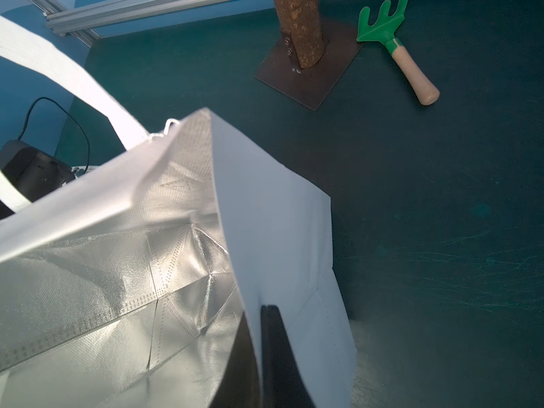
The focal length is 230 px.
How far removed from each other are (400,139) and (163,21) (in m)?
0.58

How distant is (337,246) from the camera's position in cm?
33.4

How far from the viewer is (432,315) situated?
0.961 ft

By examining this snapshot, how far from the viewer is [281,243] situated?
0.13m

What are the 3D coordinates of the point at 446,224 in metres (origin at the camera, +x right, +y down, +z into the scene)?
(0.212, 0.023, 0.305)

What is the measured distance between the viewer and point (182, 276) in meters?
0.31

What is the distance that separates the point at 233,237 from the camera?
0.284ft

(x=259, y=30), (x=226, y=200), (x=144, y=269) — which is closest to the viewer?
(x=226, y=200)

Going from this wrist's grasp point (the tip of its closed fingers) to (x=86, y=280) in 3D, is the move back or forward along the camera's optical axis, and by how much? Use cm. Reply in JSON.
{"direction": "forward", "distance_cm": 12.2}

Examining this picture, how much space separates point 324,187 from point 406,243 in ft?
0.40

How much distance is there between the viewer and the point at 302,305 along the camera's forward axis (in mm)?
145

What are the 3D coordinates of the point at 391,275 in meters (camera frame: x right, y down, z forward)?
(0.150, 0.084, 0.310)

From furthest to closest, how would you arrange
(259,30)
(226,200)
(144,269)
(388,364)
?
(259,30) → (388,364) → (144,269) → (226,200)

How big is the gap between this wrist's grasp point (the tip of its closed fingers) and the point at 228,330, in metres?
0.24

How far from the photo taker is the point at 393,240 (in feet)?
1.04

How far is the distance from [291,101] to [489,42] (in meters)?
0.27

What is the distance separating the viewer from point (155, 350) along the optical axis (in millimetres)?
277

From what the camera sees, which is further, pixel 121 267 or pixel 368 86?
pixel 368 86

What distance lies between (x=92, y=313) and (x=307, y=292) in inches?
8.83

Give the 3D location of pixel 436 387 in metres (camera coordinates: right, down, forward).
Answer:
(0.180, 0.189, 0.281)

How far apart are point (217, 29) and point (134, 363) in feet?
1.87

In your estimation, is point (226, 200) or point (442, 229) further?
point (442, 229)

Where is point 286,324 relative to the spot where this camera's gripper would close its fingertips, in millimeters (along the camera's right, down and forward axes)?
(11, 10, 23)

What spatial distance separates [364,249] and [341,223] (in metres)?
0.04

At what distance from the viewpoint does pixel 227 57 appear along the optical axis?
450 millimetres

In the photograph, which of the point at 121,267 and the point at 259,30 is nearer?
the point at 121,267

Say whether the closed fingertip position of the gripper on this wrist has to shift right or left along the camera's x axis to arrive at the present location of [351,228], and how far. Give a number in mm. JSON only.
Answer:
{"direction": "right", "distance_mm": 112}
